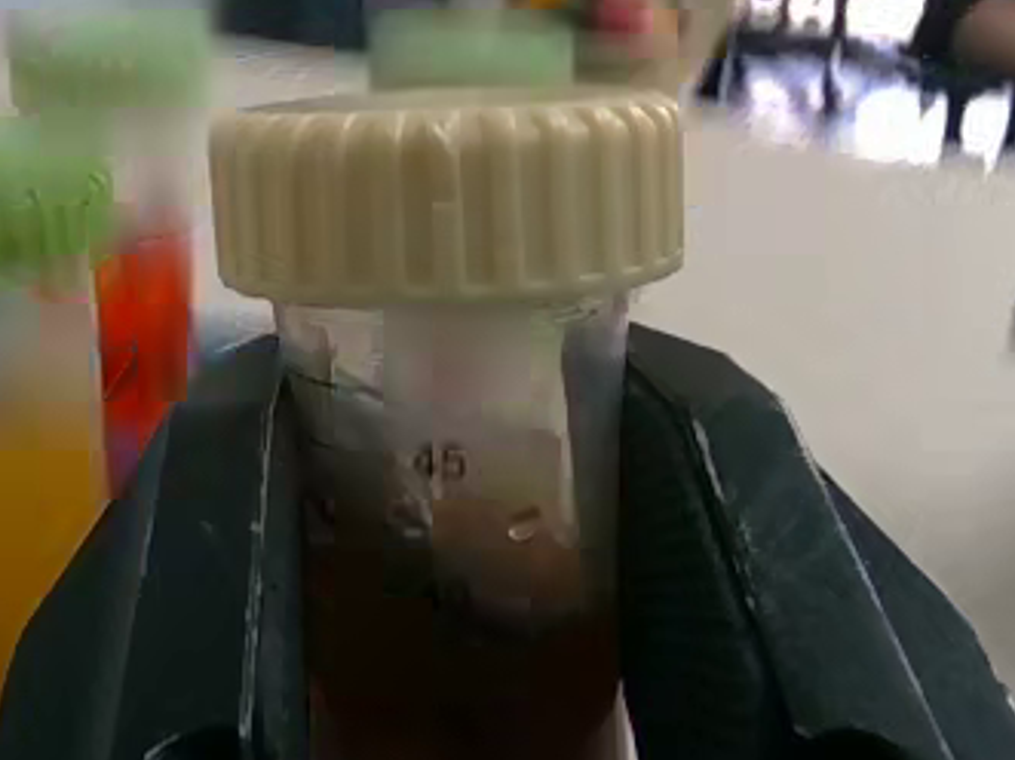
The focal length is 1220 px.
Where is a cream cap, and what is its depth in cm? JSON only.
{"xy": [406, 194], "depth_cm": 7.3}
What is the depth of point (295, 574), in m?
0.077
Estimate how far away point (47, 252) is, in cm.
14.5
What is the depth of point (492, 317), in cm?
7.5
